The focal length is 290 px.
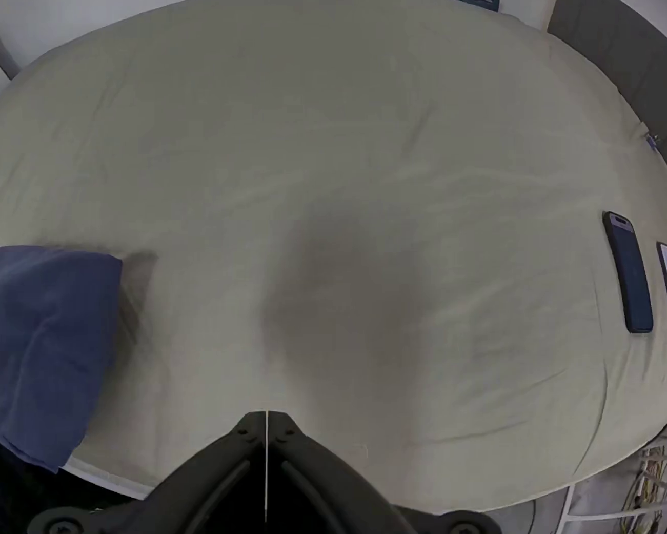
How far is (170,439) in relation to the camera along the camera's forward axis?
0.169m

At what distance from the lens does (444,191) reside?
0.258m

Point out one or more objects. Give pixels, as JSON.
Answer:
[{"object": "grey headboard", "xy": [655, 103]}]

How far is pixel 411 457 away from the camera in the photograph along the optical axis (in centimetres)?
17.6

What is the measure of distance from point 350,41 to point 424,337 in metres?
0.433

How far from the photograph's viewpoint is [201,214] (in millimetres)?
232

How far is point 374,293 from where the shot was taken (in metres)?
0.218

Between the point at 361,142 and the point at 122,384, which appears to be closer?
the point at 122,384

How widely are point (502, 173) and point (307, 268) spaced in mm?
234

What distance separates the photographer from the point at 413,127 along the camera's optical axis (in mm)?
288

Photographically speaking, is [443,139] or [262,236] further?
[443,139]

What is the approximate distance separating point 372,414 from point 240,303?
4.96 inches

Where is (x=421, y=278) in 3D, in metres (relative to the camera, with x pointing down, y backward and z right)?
(0.008, -0.225, 0.070)

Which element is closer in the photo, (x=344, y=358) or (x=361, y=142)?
(x=344, y=358)

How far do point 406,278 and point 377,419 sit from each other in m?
0.106

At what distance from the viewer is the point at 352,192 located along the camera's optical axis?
25.0 centimetres

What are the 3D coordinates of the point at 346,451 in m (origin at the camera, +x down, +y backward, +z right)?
(0.126, -0.177, 0.014)

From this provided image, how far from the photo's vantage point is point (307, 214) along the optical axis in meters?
0.239
